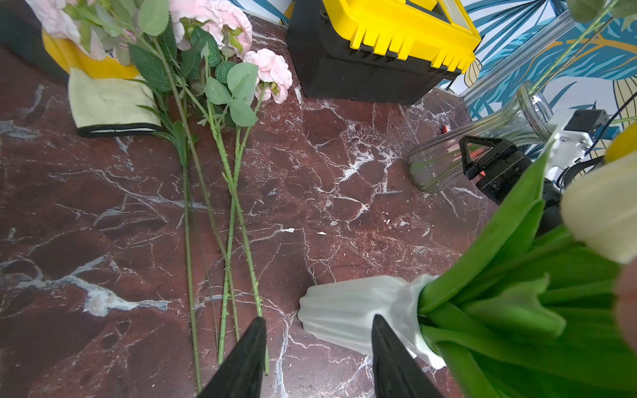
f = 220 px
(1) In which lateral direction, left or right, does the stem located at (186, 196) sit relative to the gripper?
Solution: I'm going with left.
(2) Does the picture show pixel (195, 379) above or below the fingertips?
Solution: Pixel (195, 379) appears below the fingertips in the picture.
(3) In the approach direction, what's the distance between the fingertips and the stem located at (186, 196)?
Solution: 17.7 centimetres forward.
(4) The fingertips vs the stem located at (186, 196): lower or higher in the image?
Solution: The fingertips are lower in the image.
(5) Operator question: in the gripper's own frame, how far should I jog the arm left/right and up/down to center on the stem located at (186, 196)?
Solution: Shift 15.7 centimetres left and 3.1 centimetres down.
